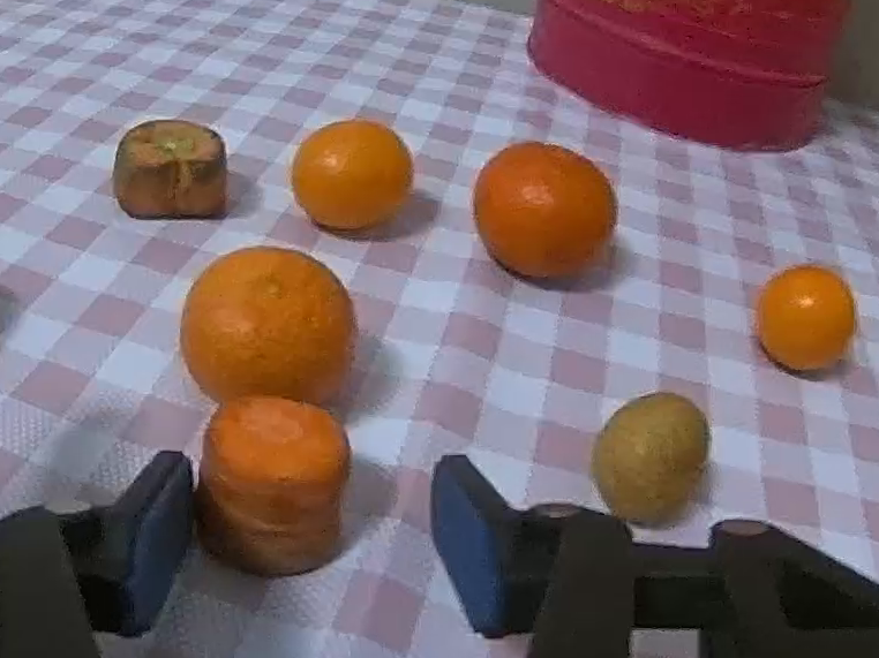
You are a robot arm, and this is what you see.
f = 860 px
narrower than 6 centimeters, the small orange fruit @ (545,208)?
yes
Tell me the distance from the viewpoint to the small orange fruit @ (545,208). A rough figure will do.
23 centimeters
